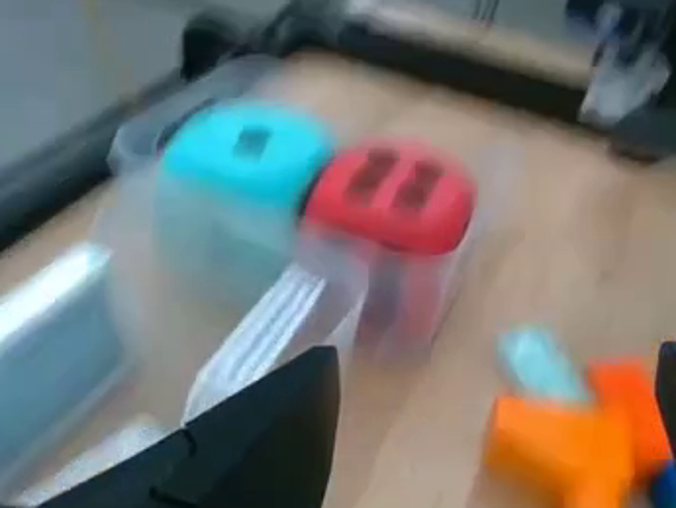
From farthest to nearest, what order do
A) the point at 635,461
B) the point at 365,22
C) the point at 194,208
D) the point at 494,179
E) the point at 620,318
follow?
the point at 365,22 > the point at 494,179 > the point at 620,318 > the point at 194,208 > the point at 635,461

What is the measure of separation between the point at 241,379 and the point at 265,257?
0.102 m

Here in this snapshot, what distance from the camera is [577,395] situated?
31.7cm

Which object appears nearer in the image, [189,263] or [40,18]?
[189,263]

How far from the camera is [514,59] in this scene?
2.047 ft

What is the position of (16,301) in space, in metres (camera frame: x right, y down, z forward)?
(-0.127, 0.019, 0.275)

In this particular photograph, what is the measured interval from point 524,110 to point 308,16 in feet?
0.795

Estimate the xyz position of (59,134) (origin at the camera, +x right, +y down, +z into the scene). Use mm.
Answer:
(-851, -372, 2120)

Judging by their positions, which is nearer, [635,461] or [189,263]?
[635,461]

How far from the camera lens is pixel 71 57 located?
252.1 cm

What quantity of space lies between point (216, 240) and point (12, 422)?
11.6 cm

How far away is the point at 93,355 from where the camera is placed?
306mm

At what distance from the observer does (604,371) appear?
31.9 cm

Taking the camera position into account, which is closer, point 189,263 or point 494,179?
point 189,263

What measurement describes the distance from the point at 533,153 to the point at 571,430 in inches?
11.60

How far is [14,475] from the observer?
0.945 feet

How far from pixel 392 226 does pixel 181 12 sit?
2.880 meters

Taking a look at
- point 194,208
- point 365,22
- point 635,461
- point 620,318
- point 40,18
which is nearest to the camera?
point 635,461

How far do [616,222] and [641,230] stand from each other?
19 millimetres

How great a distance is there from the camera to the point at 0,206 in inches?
16.06

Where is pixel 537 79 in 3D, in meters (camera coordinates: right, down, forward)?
(0.193, -0.169, 0.591)

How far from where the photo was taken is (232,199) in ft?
1.044

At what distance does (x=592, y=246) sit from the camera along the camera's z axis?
425mm
